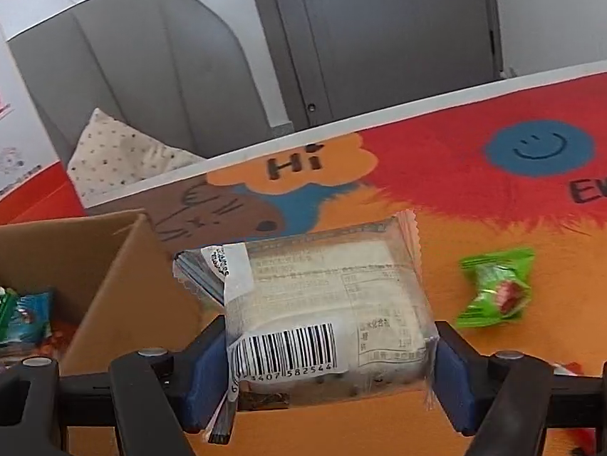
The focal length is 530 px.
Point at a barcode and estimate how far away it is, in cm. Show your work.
Position in the image: (286, 351)
Endpoints: (233, 363), (335, 346)
Size in the image = √((335 - 233)² + (363 - 346)²) = 103 px
Actual size ≈ 2.3 cm
Distance = focal length × actual size / size in the image = 530 × 2.3 / 103 = 11.8 cm
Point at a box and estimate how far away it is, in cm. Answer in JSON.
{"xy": [130, 287], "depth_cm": 24.3}
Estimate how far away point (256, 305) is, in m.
0.124
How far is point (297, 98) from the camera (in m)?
1.982
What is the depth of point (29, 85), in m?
0.786
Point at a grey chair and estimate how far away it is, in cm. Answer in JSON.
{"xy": [144, 65], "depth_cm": 88.5}
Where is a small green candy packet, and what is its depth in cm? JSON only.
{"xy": [497, 287], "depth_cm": 27.5}
